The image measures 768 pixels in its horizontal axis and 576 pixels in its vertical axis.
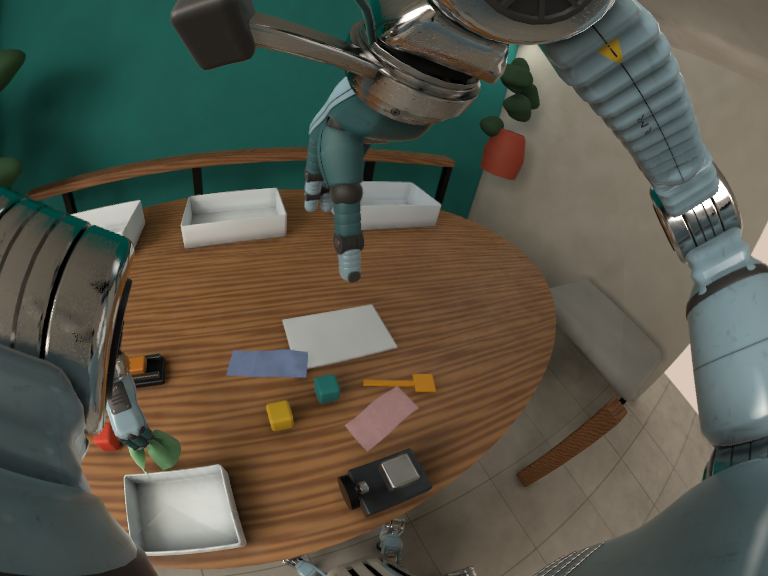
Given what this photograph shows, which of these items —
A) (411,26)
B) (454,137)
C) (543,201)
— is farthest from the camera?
(454,137)

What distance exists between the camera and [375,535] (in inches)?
37.78

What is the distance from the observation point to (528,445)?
4.547 feet

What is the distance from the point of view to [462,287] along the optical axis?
1119mm

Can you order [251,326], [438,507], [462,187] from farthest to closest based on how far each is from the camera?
[462,187]
[438,507]
[251,326]

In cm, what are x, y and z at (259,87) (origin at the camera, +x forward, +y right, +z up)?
(159.7, -82.0, 132.0)

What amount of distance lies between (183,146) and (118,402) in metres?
1.995

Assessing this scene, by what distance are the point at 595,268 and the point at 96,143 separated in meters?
3.710

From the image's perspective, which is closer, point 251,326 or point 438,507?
point 251,326

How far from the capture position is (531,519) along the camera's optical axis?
1047 millimetres

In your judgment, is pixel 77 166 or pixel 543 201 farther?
pixel 543 201

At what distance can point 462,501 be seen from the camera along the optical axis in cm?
112.1

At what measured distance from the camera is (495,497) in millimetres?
1143

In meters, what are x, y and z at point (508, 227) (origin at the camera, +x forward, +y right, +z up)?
(2.712, 1.186, 0.576)

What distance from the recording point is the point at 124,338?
25.12 inches

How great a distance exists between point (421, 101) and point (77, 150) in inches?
98.45

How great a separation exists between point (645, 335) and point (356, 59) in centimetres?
239.1

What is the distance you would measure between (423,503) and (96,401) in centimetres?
140.0

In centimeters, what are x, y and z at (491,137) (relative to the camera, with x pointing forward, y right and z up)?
(204.7, 82.2, 115.1)

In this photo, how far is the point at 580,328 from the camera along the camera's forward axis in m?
1.494

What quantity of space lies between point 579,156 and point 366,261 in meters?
1.979

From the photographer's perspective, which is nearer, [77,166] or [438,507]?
[438,507]

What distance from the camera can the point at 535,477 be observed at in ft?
3.672
